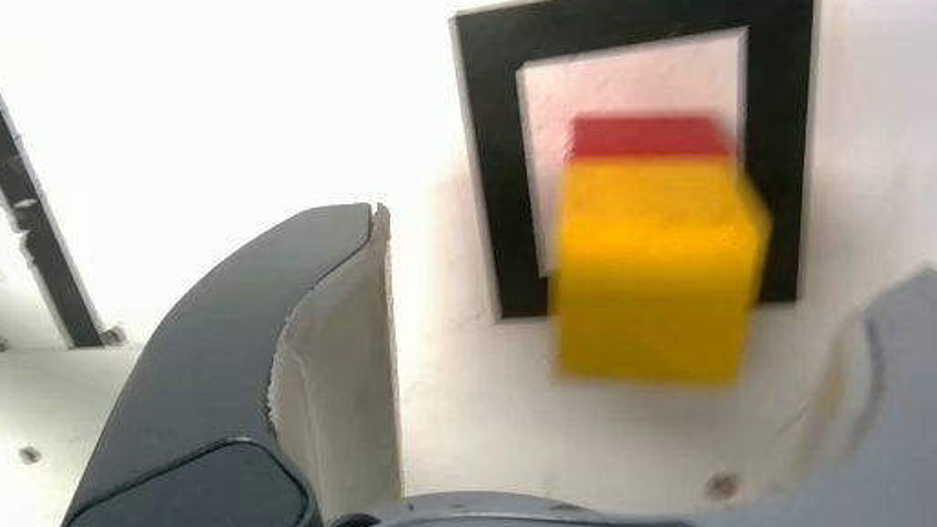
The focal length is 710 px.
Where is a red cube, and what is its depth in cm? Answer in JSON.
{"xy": [648, 137], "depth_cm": 19.4}
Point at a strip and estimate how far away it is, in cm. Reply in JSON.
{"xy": [6, 170], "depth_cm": 27.7}
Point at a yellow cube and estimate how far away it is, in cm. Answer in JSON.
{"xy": [658, 270], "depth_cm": 14.4}
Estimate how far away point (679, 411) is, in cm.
25.6
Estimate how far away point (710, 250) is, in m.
0.141
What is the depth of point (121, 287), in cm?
29.1
